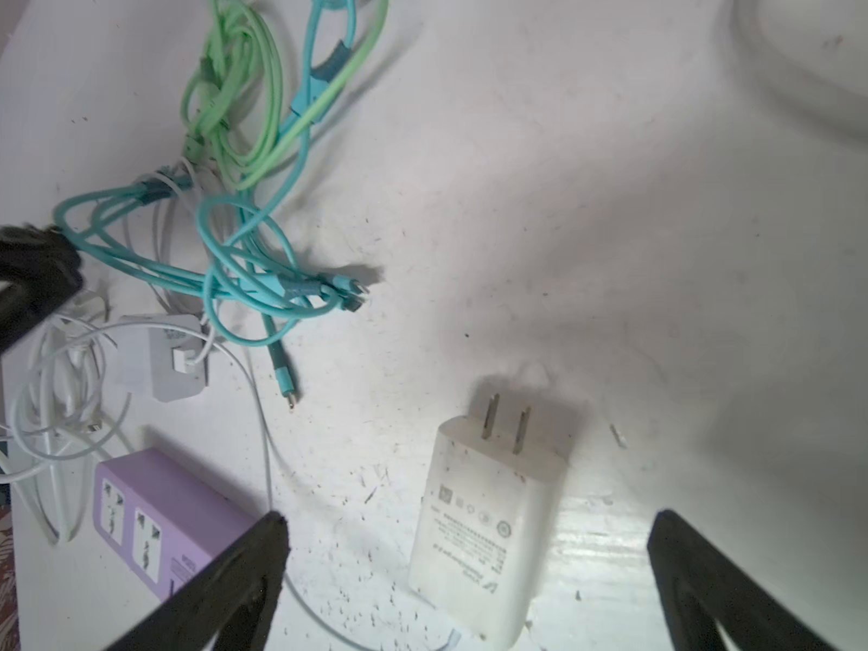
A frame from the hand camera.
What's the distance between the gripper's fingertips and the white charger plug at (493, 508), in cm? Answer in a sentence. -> The Euclidean distance from the gripper fingertips to the white charger plug at (493, 508) is 3.0cm.
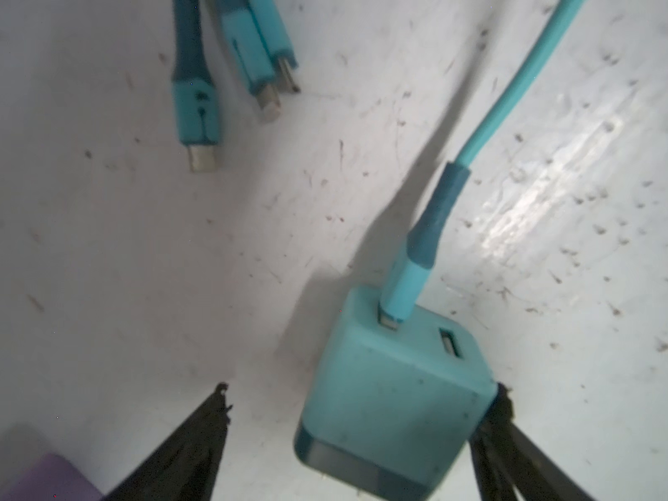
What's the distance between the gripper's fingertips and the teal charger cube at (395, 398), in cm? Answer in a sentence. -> The Euclidean distance from the gripper fingertips to the teal charger cube at (395, 398) is 3.4cm.
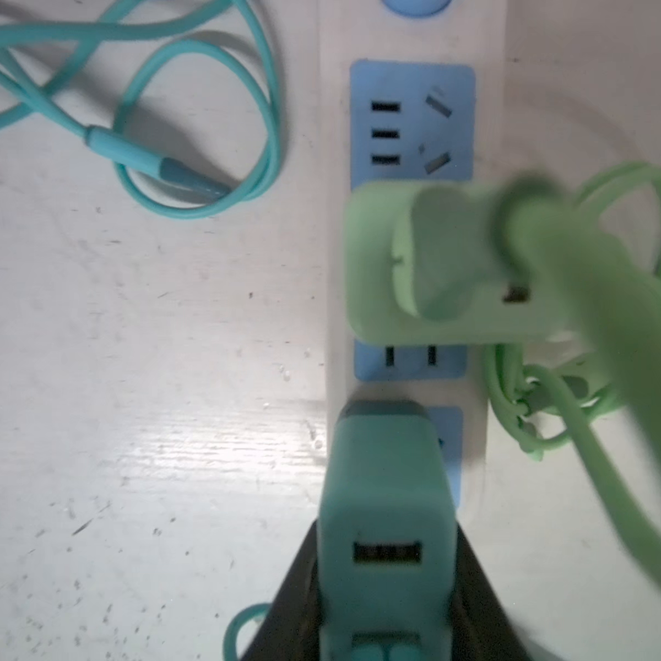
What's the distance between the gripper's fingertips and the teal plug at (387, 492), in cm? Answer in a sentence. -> The Euclidean distance from the gripper fingertips to the teal plug at (387, 492) is 3.1cm.
